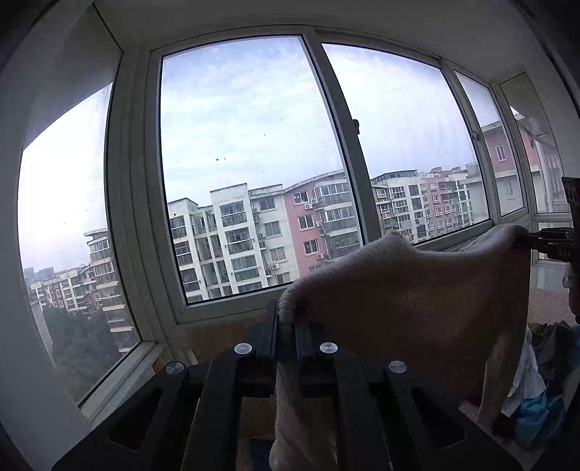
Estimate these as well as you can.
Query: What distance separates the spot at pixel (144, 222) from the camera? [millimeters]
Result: 532 mm
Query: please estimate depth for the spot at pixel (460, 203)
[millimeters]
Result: 794 mm
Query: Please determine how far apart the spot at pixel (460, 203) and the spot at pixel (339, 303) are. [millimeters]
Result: 1056 mm
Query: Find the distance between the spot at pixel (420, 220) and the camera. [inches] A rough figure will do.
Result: 29 in
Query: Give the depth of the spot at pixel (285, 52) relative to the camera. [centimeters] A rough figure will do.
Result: 61 cm
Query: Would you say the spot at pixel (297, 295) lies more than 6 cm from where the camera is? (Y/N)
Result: Y
